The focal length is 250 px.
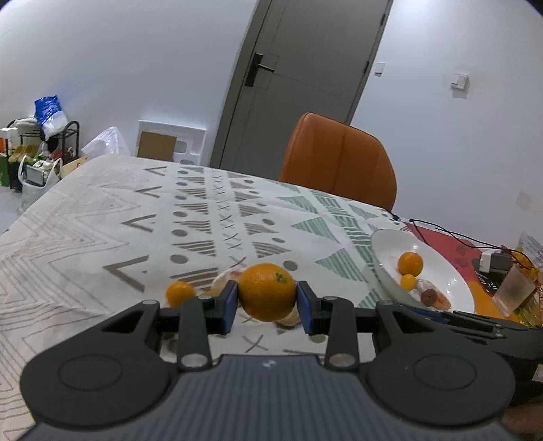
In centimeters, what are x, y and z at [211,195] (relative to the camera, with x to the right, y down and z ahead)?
(-9.0, -5.0, 38.8)

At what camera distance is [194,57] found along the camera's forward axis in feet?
4.117

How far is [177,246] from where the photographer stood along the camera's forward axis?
0.846 feet

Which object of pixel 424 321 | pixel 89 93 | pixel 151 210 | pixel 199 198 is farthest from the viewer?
pixel 89 93

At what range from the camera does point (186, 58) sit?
4.097 feet

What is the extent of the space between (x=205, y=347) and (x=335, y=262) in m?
0.288

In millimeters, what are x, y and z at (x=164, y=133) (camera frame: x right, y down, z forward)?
(-677, -603, 1450)

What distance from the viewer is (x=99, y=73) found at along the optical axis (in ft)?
3.729

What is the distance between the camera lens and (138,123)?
54.42 inches

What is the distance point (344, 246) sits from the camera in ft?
1.230

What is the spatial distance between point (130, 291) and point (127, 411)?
182 millimetres

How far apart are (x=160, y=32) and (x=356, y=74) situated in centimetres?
135.5

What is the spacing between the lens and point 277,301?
131 mm

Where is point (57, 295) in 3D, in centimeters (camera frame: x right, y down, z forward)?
(-18.3, 5.9, 15.4)

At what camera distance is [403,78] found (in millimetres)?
1150

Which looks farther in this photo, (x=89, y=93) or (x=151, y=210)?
(x=89, y=93)

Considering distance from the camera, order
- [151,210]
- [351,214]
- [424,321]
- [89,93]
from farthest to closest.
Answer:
[89,93] > [351,214] > [151,210] > [424,321]

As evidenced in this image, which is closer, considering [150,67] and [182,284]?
[182,284]

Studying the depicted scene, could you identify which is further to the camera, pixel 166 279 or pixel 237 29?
pixel 237 29

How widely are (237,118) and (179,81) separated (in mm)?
458

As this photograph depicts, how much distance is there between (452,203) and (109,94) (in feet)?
6.602

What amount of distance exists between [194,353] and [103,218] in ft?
0.885

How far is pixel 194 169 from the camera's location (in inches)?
17.99
